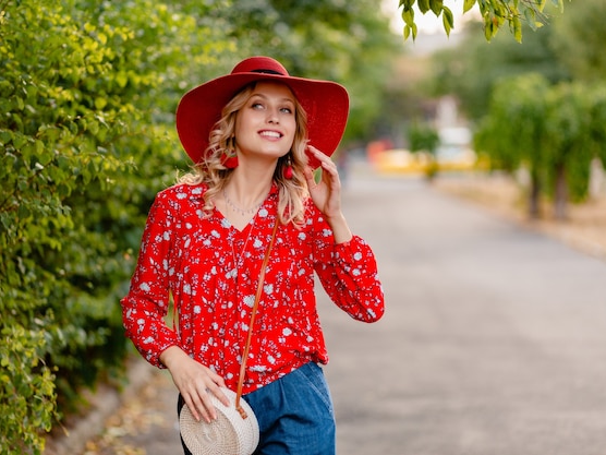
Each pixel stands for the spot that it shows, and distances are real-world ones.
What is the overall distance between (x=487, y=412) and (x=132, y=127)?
3261 millimetres

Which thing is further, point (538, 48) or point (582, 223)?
point (538, 48)

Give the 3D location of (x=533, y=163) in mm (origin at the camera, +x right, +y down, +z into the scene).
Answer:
(4647, -1296, 21362)

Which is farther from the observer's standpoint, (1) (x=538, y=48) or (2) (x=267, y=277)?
(1) (x=538, y=48)

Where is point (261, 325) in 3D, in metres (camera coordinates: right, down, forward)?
(-0.11, 0.26, 2.83)

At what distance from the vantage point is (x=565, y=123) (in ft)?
67.6

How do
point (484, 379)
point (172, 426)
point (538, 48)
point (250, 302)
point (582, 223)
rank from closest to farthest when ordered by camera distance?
1. point (250, 302)
2. point (172, 426)
3. point (484, 379)
4. point (582, 223)
5. point (538, 48)

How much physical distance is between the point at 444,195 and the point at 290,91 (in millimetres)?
30847

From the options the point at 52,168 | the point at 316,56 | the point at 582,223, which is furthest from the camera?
the point at 582,223

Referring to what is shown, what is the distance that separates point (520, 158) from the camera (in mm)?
21376

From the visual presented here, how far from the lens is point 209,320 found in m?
2.84

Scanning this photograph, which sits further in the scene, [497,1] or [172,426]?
[172,426]

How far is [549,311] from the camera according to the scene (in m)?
10.7

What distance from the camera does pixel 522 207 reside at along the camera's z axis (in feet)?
85.5

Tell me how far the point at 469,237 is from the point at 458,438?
13280mm

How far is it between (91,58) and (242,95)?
870 millimetres

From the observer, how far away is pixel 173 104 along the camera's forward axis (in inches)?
256

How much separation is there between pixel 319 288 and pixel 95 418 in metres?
6.93

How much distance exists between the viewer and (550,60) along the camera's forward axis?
35.2 meters

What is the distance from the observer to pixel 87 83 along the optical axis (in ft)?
13.3

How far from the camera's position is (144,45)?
467 centimetres

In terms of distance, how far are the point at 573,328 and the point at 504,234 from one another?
10.1 metres

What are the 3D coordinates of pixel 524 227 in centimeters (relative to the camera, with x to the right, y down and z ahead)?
(438, 0, 2094)
